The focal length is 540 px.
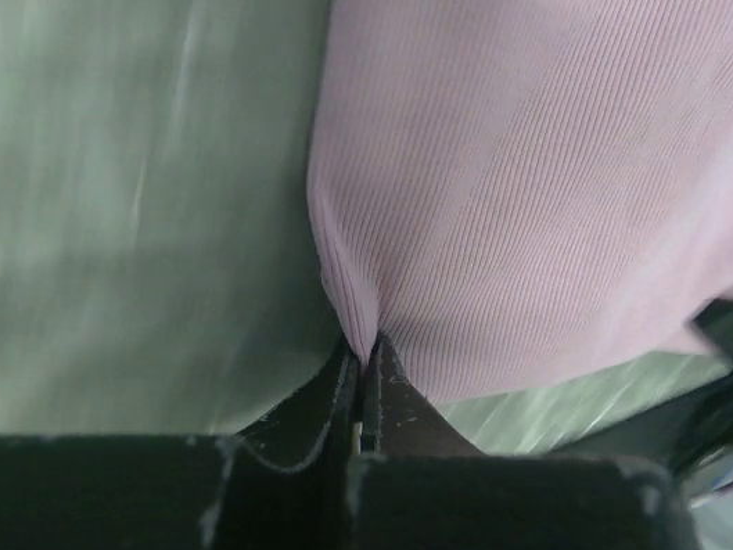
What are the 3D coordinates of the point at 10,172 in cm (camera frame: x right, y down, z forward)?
(-6.1, -1.8, 9.5)

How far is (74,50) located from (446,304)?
103 mm

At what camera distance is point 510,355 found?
17.1cm

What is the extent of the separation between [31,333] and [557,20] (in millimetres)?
134

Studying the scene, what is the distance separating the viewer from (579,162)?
0.146m

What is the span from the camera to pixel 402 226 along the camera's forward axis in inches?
5.31

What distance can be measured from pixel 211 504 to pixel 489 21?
116mm

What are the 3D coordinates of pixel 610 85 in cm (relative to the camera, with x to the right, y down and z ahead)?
(6.3, -4.9, 13.7)

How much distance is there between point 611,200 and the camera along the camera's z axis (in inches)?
6.18

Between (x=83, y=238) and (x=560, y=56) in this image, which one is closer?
(x=83, y=238)

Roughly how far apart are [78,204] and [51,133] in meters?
0.014

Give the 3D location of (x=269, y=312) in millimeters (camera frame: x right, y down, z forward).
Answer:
(-24, 9, 136)

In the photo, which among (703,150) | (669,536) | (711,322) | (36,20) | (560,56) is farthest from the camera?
(711,322)

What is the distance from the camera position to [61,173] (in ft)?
0.324

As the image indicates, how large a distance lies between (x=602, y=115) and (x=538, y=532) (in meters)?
0.136

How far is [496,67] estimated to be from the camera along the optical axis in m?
0.125

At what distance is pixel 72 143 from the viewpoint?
9.7cm

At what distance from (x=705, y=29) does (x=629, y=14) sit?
0.094ft

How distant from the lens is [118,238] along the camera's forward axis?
0.109m

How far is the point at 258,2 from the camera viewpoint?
0.323 feet

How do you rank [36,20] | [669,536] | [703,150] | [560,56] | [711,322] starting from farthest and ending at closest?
1. [711,322]
2. [703,150]
3. [560,56]
4. [36,20]
5. [669,536]

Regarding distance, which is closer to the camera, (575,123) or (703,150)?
(575,123)
